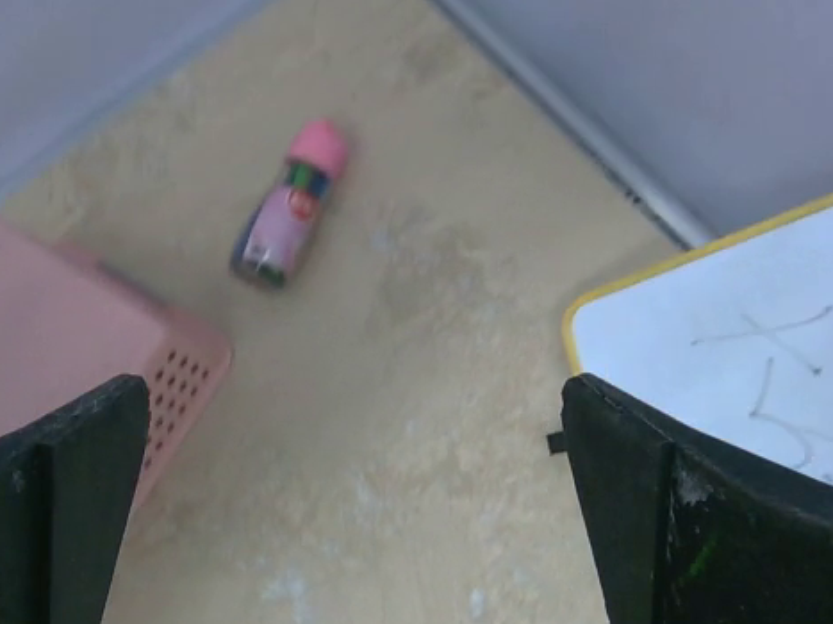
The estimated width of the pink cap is 39 millimetres.
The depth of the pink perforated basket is 470 millimetres.
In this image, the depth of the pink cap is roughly 512 millimetres.
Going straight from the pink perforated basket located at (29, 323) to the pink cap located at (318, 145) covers 236 millimetres.
